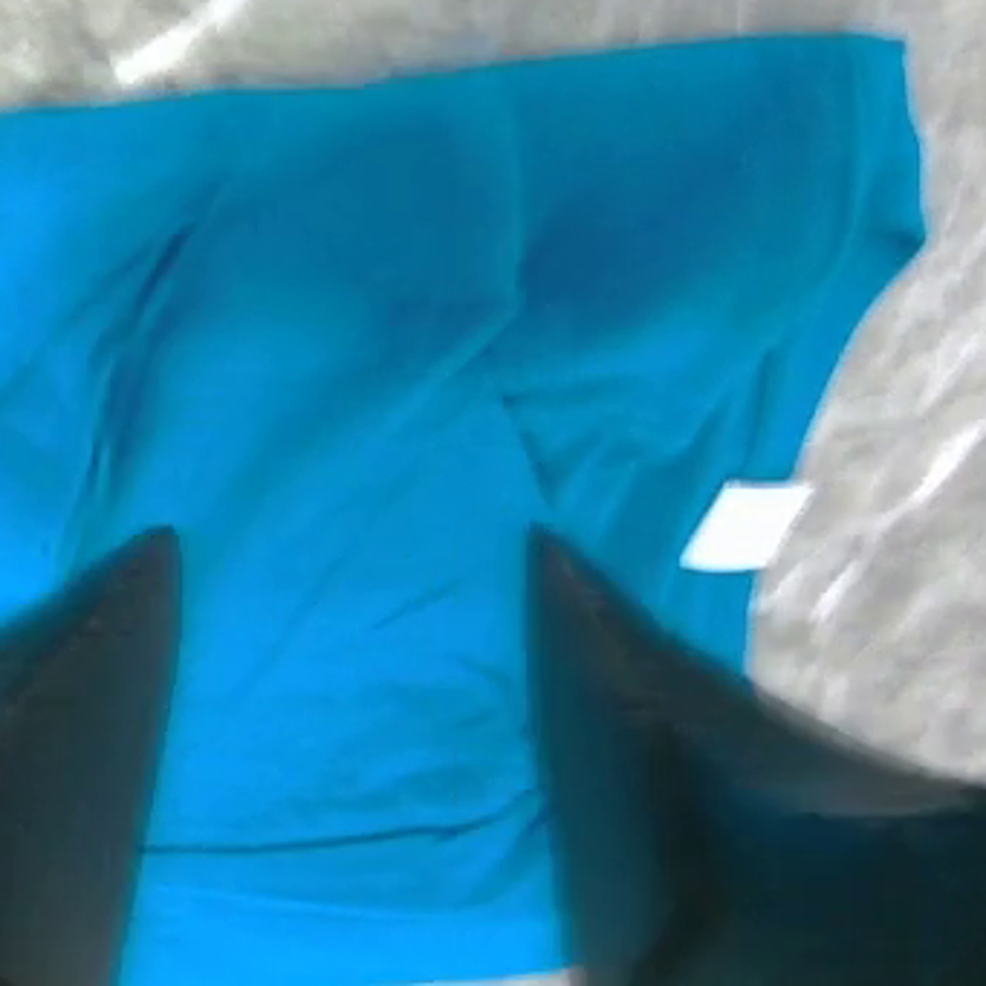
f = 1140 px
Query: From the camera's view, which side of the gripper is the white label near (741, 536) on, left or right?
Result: Right.
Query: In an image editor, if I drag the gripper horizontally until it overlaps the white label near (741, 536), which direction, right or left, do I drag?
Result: Right.
